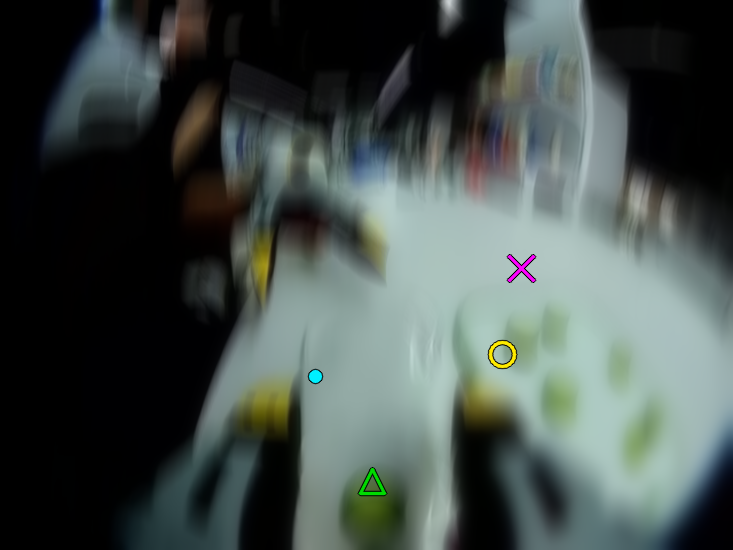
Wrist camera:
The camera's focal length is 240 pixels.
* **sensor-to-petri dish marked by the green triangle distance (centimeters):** 9.6
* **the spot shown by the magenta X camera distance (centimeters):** 31.7
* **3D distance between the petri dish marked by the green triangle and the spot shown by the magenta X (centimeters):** 33.2
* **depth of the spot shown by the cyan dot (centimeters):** 16.2
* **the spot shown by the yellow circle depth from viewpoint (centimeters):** 17.4
